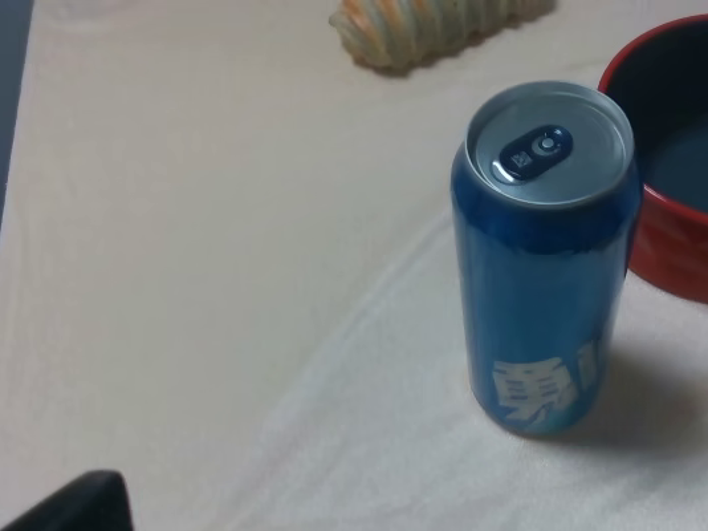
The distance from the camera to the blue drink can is 26 cm.
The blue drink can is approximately 6 cm in width.
